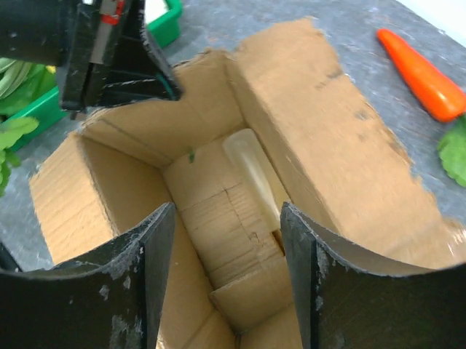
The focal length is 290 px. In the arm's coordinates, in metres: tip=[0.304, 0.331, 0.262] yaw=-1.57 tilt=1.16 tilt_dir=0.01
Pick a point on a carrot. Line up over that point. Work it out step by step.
Carrot: pixel (440, 96)
Going straight down, the gripper lands at: (236, 237)
Offset right in the picture ≈ 0.284 m
Offset up in the picture ≈ 0.181 m
Picture right, in the arm's axes = (cos(yaw), sin(yaw)) = (cos(-1.57), sin(-1.57)) = (0.001, -1.000)
Picture up, in the arm's axes = (-sin(yaw), cos(yaw)) = (1.000, 0.001)
Move = offset right × picture right + offset up × picture up = 0.284 × (0.001, -1.000) + 0.181 × (1.000, 0.001) = (0.181, -0.284) m
Target = tip + move = (0.304, 0.331) + (0.181, -0.284) = (0.485, 0.047) m
Distance to move = √(0.181² + (-0.284)²) = 0.337 m
Already lined up (within 0.02 m)? 0.337 ≥ 0.02, so no
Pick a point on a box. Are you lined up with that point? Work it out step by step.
Box: pixel (340, 163)
Going straight down, the gripper lands at: (236, 237)
Offset right in the picture ≈ 0.081 m
Offset up in the picture ≈ 0.040 m
Picture right, in the arm's axes = (cos(yaw), sin(yaw)) = (cos(-1.57), sin(-1.57)) = (0.001, -1.000)
Picture up, in the arm's axes = (-sin(yaw), cos(yaw)) = (1.000, 0.001)
Move = offset right × picture right + offset up × picture up = 0.081 × (0.001, -1.000) + 0.040 × (1.000, 0.001) = (0.040, -0.081) m
Target = tip + move = (0.304, 0.331) + (0.040, -0.081) = (0.344, 0.250) m
Distance to move = √(0.040² + (-0.081)²) = 0.090 m
Lined up (within 0.02 m)? 0.090 ≥ 0.02, so no
